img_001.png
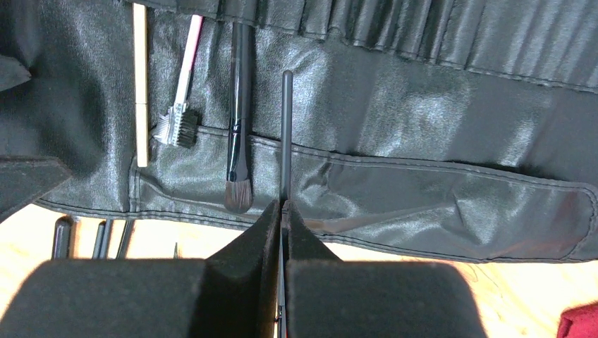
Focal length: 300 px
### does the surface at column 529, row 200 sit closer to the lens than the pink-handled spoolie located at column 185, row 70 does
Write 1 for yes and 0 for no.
0

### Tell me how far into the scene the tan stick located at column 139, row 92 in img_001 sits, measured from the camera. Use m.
The distance between the camera and the tan stick located at column 139, row 92 in img_001 comes out to 0.178 m.

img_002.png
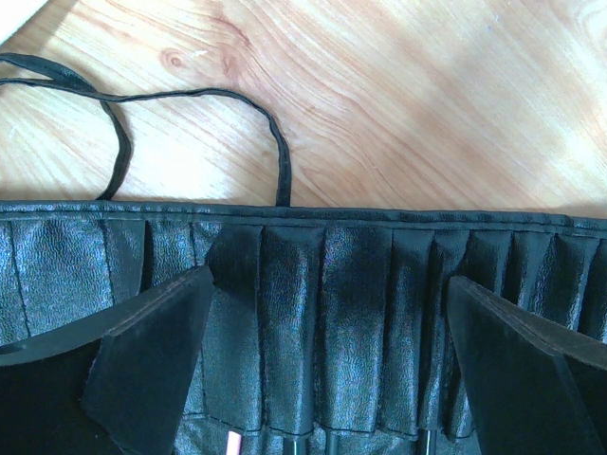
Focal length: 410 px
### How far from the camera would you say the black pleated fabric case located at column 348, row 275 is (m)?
The camera sees the black pleated fabric case located at column 348, row 275 at a depth of 0.144 m.

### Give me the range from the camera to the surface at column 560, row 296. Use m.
The surface at column 560, row 296 sits 0.135 m from the camera.

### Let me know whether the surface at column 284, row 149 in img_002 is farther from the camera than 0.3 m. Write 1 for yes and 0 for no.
0

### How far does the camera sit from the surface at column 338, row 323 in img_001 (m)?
Seen from the camera, the surface at column 338, row 323 in img_001 lies at a depth of 0.029 m.

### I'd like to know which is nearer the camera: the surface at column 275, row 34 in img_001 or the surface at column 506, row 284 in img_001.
Between the surface at column 275, row 34 in img_001 and the surface at column 506, row 284 in img_001, the one more in the foreground is the surface at column 275, row 34 in img_001.

